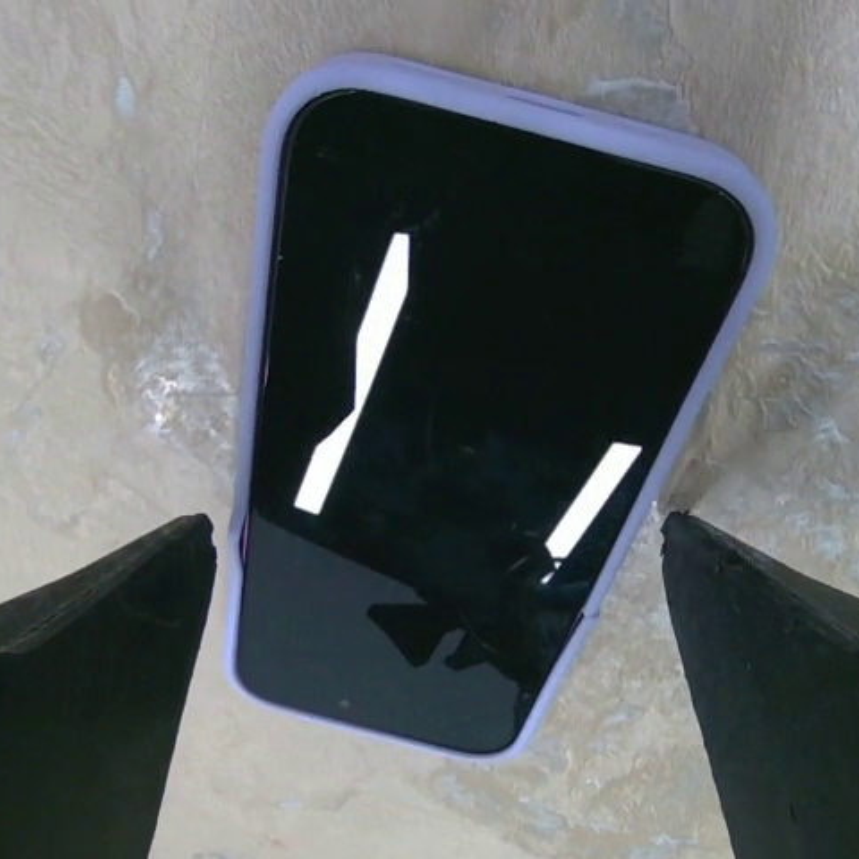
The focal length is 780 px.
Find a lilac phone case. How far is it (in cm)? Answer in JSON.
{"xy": [747, 251], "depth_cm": 11.3}
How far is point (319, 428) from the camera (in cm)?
14.2
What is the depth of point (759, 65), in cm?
10.7
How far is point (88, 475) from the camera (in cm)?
17.4
